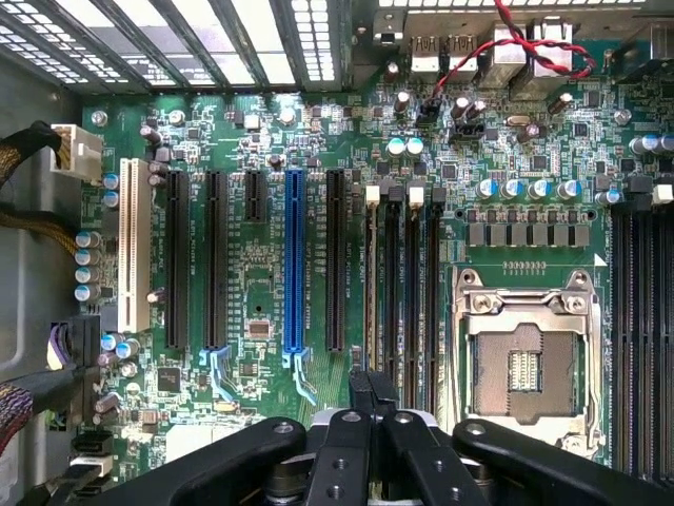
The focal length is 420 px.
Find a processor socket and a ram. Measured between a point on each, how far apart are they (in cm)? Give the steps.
Processor socket: pixel (523, 359), depth ≈ 20.9 cm
Ram: pixel (372, 269), depth ≈ 20.9 cm
Offset across the image ≈ 9.0 cm
Depth offset = 20.9 - 20.9 = 0.0 cm
Total distance = sqrt(offset across the image^2 + depth offset^2) = sqrt(9.0^2 + 0.0^2) = 9.0 cm
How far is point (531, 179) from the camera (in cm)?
21.1
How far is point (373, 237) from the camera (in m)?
0.187
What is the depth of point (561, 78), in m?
0.185
